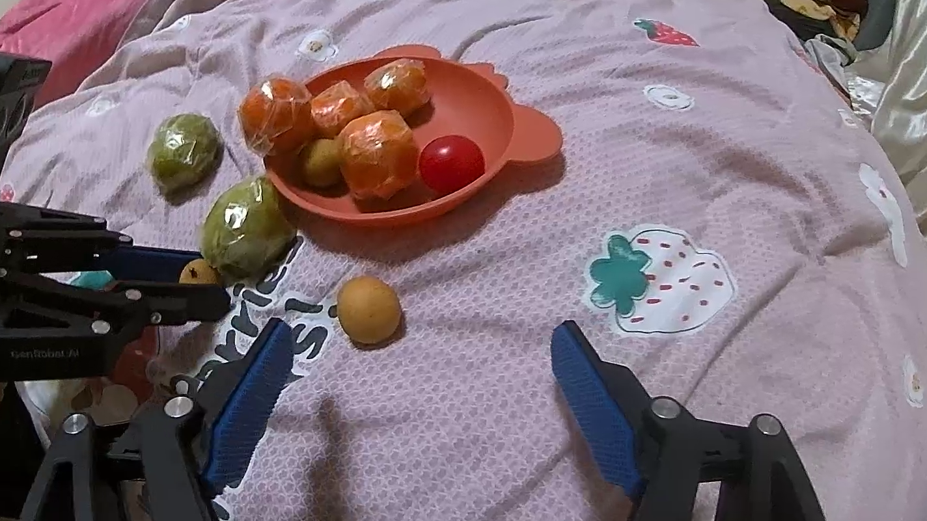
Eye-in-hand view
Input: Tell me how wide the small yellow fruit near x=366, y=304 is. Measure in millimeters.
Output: 25 mm.
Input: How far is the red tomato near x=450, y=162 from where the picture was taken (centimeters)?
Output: 17.2 cm.
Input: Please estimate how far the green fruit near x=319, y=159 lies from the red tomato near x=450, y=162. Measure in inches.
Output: 2.7 in.
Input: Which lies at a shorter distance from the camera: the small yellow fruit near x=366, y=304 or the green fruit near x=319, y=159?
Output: The small yellow fruit.
